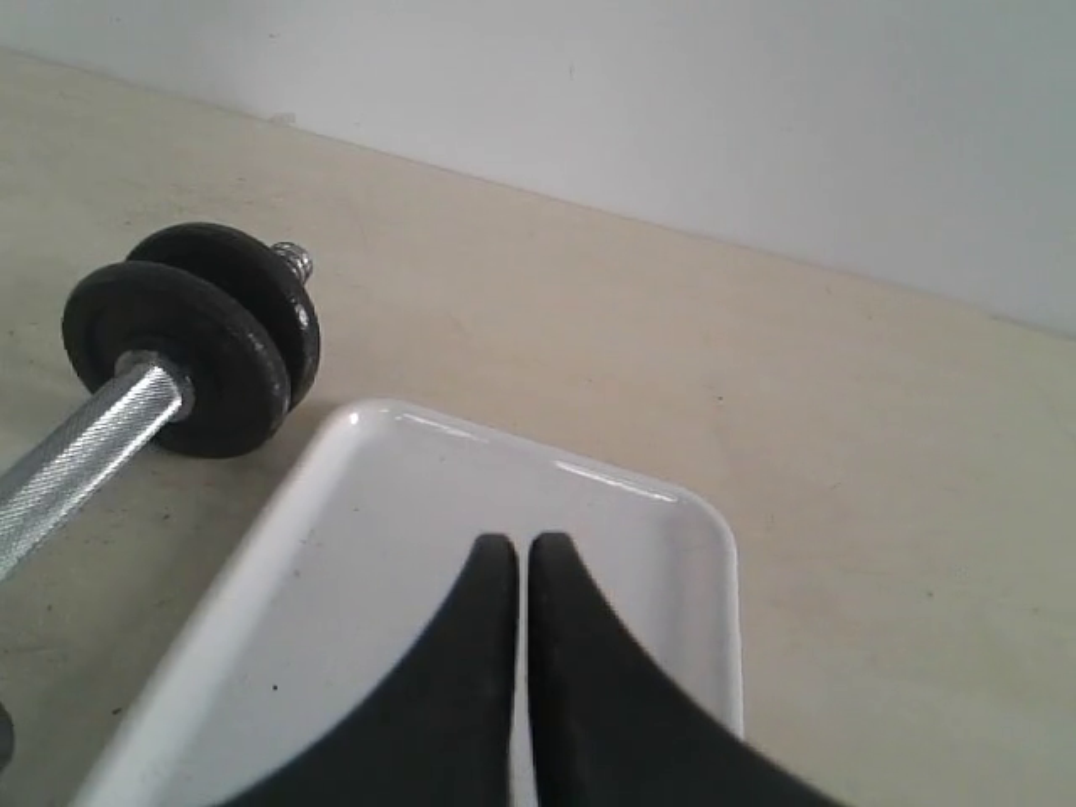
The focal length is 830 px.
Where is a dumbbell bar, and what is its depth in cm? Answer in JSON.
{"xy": [192, 337], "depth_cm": 31.1}
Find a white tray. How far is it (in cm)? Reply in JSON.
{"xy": [353, 555], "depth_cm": 33.5}
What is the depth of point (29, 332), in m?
0.401
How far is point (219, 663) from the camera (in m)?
0.283
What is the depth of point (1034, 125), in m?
0.591
